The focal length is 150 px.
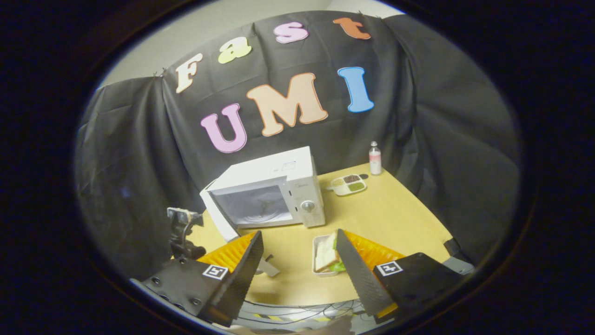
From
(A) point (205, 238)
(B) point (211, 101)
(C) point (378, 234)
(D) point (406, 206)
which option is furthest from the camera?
(B) point (211, 101)

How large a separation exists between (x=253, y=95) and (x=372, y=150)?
2.257ft

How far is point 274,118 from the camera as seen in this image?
2.350 feet

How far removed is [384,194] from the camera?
0.552 meters

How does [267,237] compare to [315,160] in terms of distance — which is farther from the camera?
[315,160]

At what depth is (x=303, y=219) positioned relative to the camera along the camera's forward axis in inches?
19.32

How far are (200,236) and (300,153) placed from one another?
0.719 m

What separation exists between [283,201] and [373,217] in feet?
1.267

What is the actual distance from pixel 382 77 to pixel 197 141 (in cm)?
121.0

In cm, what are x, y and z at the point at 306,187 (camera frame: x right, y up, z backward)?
(2.5, -5.4, -43.2)

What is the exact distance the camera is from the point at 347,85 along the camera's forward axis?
0.618 metres

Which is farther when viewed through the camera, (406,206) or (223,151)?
(223,151)

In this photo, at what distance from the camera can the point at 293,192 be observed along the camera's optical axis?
44.1cm

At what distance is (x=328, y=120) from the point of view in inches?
28.26

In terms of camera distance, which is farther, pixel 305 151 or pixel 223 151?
pixel 223 151

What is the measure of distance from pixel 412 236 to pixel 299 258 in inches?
14.87

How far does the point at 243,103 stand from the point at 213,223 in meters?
0.768

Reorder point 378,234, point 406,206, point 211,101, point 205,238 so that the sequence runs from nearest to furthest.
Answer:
point 378,234 < point 406,206 < point 205,238 < point 211,101

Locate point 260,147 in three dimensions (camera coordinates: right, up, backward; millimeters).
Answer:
(-210, 154, -796)

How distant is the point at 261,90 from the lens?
2.095ft

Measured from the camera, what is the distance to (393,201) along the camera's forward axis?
495mm

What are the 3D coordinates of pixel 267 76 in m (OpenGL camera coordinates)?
(-0.158, 0.559, -0.601)

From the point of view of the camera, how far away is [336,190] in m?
0.681
